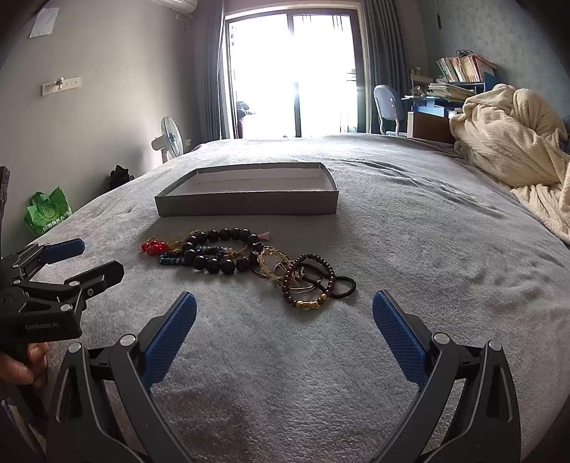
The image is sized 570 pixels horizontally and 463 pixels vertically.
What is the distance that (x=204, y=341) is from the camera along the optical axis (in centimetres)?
12.8

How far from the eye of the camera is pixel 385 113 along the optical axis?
129.2 cm

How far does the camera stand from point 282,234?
0.888 feet

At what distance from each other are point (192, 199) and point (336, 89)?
8.885ft

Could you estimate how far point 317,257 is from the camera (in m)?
0.22

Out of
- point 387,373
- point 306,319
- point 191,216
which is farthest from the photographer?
point 191,216

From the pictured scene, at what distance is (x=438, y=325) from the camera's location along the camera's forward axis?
0.432ft

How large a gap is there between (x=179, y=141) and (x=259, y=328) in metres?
2.02

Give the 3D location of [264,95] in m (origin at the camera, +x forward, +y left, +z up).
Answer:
(2.572, 0.241, 1.898)

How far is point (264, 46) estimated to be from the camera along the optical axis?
2124 mm

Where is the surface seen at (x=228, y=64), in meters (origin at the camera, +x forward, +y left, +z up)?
(2.128, 0.681, 2.168)

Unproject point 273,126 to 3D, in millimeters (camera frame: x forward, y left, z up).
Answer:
(2783, 116, 1483)

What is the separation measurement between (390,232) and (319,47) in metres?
2.93

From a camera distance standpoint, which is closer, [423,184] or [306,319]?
[306,319]

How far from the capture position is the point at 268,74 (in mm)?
2369

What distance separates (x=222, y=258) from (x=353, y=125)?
8.973 ft

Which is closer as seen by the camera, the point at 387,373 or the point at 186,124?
the point at 387,373

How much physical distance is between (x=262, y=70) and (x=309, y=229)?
3031mm

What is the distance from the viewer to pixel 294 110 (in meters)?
2.46

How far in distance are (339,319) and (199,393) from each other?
4.38 inches

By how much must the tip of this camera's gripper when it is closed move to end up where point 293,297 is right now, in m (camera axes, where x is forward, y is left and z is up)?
(0.052, -0.009, -0.018)

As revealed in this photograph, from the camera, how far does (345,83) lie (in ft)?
7.05

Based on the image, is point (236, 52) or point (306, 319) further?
point (236, 52)

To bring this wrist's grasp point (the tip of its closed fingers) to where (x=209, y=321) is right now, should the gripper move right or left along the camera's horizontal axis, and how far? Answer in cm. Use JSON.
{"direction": "left", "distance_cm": 5.4}

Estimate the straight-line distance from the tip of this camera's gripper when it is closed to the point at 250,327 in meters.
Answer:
0.04

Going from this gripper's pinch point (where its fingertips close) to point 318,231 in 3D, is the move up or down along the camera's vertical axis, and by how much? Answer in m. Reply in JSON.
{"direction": "up", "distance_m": 0.040}

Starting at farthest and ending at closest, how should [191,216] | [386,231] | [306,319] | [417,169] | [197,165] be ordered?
1. [197,165]
2. [417,169]
3. [191,216]
4. [386,231]
5. [306,319]
